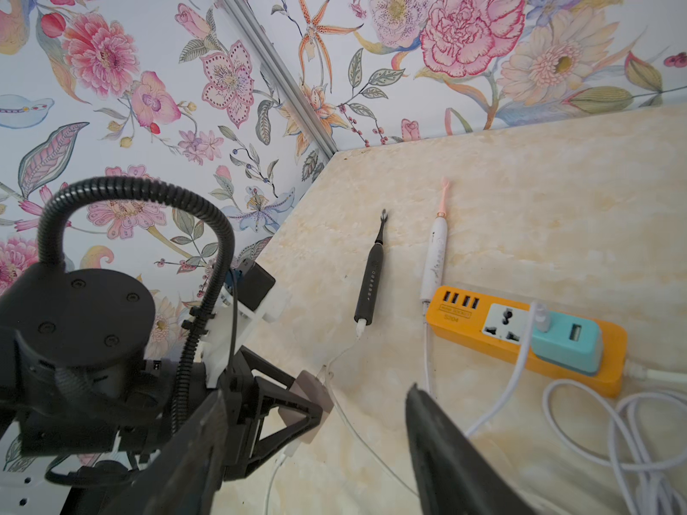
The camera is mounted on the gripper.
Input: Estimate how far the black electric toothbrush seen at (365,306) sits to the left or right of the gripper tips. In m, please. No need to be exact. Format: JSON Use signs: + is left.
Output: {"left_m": -0.07}
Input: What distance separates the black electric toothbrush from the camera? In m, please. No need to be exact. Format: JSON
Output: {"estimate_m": 0.41}
